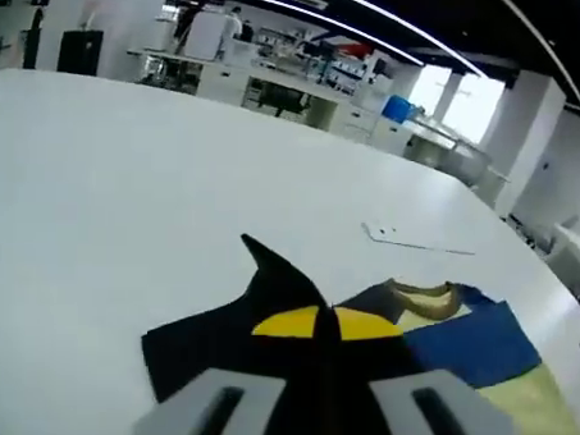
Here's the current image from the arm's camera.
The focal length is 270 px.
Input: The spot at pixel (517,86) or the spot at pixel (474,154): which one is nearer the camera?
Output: The spot at pixel (474,154) is closer.
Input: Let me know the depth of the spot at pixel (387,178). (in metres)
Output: It's roughly 0.72 m from the lens.
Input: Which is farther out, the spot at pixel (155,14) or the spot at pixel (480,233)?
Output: The spot at pixel (155,14) is further.
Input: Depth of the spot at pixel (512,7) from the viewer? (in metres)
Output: It's about 1.46 m away.
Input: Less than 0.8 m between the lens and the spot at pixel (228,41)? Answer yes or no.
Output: No
